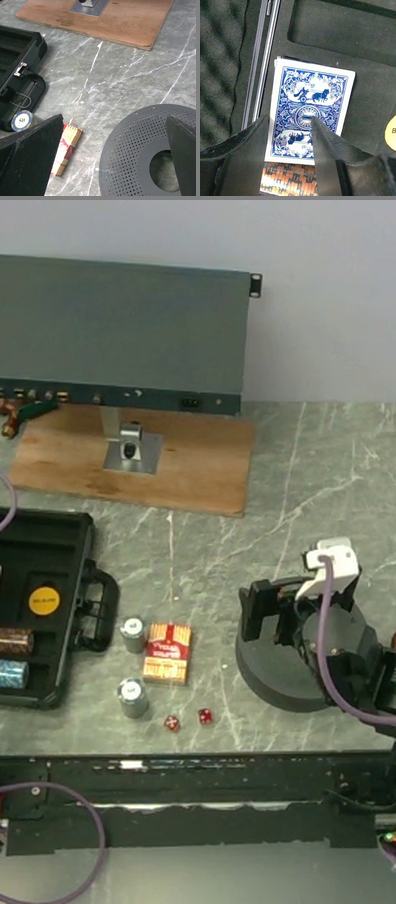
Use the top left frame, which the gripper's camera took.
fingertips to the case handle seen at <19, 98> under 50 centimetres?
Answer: Yes
